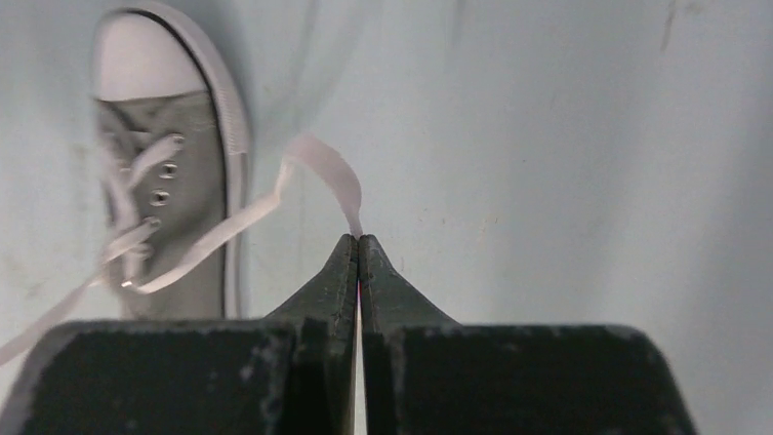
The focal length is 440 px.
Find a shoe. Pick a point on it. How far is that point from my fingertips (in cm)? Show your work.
Where the fingertips would meet: pixel (357, 242), depth ≈ 14.9 cm
Shoe: pixel (172, 116), depth ≈ 24.9 cm
Forward = object depth - fingertip depth = 24.9 - 14.9 = 10.0 cm
Right of the fingertips ≈ -10.5 cm
Down from the fingertips ≈ -5.9 cm
Distance = √(forward² + right² + down²) = √(10.0² + (-10.5)² + (-5.9)²) = 15.7 cm
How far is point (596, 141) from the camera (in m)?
0.245
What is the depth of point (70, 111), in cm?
31.2
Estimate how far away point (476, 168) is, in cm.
26.0
